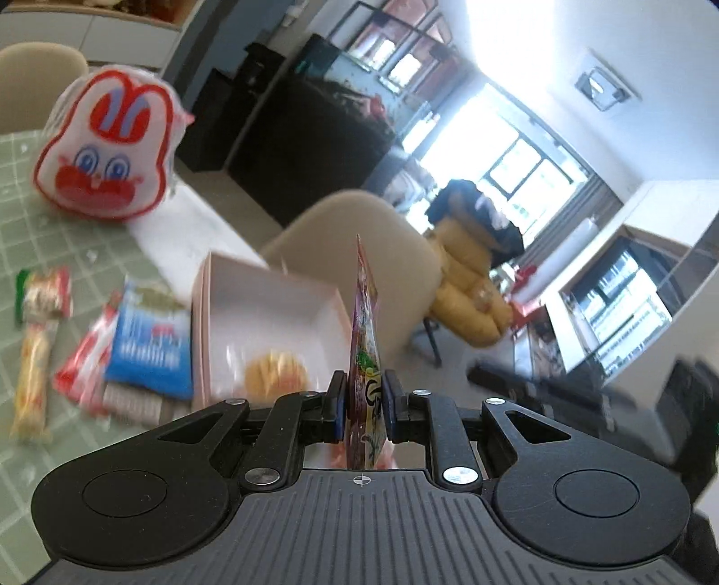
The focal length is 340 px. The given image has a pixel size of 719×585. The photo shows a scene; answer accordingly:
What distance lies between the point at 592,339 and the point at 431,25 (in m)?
3.447

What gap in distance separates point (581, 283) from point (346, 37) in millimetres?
3538

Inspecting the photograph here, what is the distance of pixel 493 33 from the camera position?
2.511 metres

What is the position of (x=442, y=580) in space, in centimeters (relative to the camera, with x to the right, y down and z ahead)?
(1.2, 4.1, 3.5)

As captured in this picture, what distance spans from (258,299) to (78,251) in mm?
263

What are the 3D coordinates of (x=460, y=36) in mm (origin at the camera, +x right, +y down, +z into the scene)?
(1158, -3025, 2903)

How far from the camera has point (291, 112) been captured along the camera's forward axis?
6.565ft

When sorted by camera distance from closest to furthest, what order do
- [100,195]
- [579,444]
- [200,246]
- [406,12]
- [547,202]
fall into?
[579,444]
[100,195]
[200,246]
[406,12]
[547,202]

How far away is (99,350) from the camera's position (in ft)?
0.847

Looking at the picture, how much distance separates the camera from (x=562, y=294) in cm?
345.8

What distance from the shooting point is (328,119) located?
1.922 meters

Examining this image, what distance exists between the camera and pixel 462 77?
3243 millimetres

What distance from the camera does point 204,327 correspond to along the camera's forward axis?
310 mm

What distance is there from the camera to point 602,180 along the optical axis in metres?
3.341

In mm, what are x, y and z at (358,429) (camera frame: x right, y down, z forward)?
(-1, 49, 120)

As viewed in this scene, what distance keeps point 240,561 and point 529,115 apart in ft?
15.000

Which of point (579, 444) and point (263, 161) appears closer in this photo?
point (579, 444)

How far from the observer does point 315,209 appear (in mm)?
823

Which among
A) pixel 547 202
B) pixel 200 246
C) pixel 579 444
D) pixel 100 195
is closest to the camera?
pixel 579 444

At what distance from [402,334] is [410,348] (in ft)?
4.894

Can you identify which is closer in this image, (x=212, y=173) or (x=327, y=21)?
(x=327, y=21)

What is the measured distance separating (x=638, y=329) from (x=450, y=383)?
1.620 m

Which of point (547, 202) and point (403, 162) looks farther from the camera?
point (547, 202)
